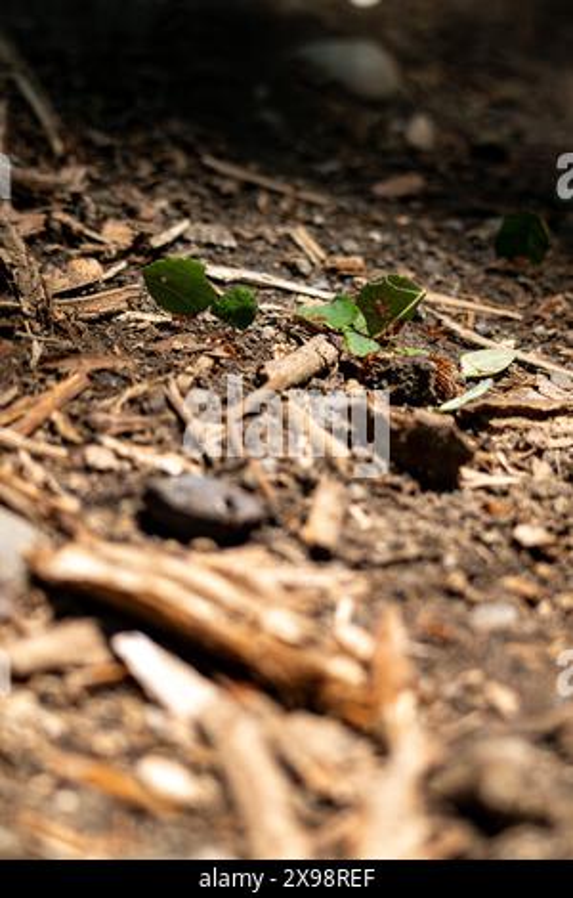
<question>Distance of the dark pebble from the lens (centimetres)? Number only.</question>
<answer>24.4</answer>
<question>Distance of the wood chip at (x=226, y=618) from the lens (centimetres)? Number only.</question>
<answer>23.2</answer>
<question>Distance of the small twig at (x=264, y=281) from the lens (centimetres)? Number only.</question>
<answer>31.1</answer>
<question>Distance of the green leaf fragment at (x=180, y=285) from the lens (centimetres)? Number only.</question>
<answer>28.9</answer>
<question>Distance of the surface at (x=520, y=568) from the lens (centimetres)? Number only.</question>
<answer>25.2</answer>
